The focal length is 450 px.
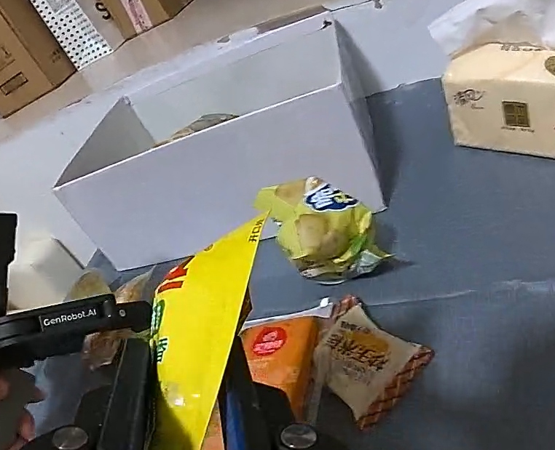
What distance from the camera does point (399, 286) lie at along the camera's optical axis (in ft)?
1.007

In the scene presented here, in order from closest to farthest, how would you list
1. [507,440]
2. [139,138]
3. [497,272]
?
[507,440] → [497,272] → [139,138]

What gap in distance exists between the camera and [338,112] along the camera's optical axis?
0.313 metres

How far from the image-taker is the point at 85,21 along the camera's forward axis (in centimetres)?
79.2

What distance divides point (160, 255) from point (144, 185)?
0.290 ft

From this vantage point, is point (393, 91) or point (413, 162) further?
point (393, 91)

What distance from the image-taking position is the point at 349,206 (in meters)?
0.293

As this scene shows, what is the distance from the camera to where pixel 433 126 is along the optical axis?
0.426 m

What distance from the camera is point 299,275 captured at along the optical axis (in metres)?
0.355

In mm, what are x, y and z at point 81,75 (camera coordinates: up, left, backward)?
(300, 375, -788)

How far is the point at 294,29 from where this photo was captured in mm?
469

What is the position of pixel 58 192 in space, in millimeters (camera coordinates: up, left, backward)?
(32, 204, -385)

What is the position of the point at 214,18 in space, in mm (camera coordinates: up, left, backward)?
(322, 85, -642)

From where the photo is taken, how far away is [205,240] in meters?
0.412

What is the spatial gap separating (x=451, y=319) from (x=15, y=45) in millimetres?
928

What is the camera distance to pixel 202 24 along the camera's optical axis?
25.48 inches

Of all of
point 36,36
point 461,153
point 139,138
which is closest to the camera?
point 461,153

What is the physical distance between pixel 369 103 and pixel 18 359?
0.445m

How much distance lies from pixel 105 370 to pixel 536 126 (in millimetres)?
413

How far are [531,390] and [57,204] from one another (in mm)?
849

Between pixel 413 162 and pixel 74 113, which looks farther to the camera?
pixel 74 113

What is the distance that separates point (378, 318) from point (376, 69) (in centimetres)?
32.1

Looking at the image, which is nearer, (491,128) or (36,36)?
(491,128)
